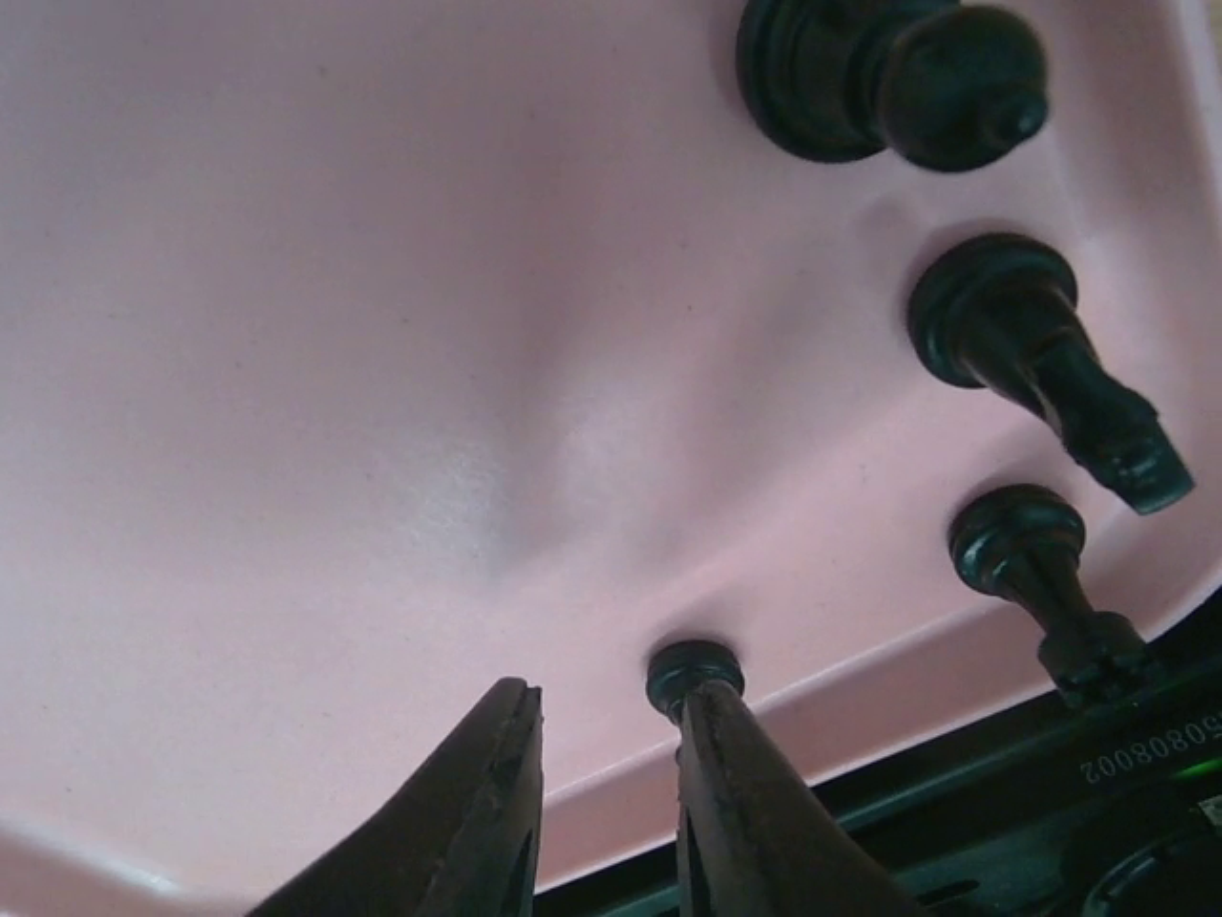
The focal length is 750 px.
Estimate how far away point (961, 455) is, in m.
0.100
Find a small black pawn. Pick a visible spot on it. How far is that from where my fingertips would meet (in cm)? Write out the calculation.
Where the fingertips would meet: pixel (620, 722), depth ≈ 9.5 cm
Small black pawn: pixel (1020, 539), depth ≈ 10.0 cm
Ahead = object depth − fingertip depth = 10.0 − 9.5 = 0.5 cm
Right of the fingertips ≈ 5.4 cm
Down from the fingertips ≈ -2.3 cm
Straight-line distance = √(ahead² + right² + down²) = √(0.5² + 5.4² + (-2.3)²) = 5.9 cm
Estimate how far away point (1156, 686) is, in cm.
13.3
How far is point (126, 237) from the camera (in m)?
0.080
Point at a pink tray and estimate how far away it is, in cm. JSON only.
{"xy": [443, 354], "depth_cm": 8.9}
